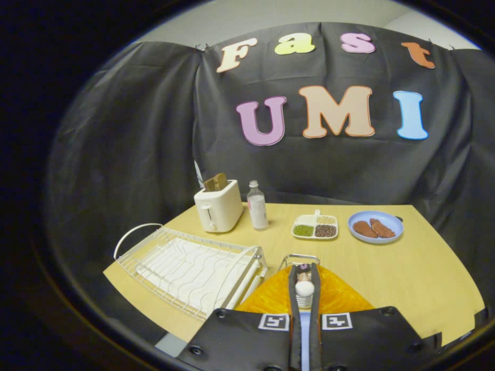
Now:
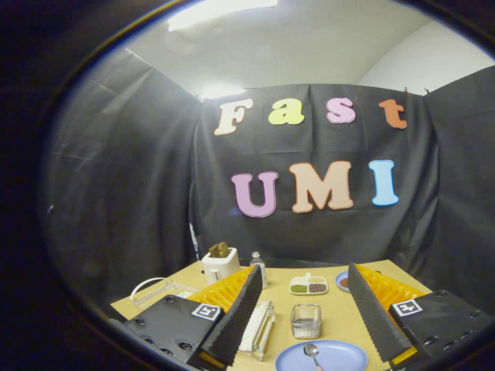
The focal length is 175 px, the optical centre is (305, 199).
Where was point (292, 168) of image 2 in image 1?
[302, 91]
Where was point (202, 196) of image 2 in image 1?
[206, 132]
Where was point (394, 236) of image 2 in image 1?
[421, 177]
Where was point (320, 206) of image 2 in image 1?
[336, 131]
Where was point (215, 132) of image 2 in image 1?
[217, 70]
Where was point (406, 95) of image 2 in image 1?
[431, 44]
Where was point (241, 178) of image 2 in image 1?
[247, 106]
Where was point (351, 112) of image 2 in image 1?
[369, 45]
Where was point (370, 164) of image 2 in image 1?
[395, 93]
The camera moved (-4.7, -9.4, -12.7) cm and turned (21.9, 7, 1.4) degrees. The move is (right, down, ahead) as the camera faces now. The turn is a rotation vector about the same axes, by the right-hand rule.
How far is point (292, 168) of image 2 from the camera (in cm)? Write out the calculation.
In image 1: (302, 91)
Lens distortion: too large to triangulate
Depth ~ 106.1 cm
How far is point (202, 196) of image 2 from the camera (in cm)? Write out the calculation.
In image 1: (206, 132)
Lens distortion: too large to triangulate
Depth ~ 108.3 cm
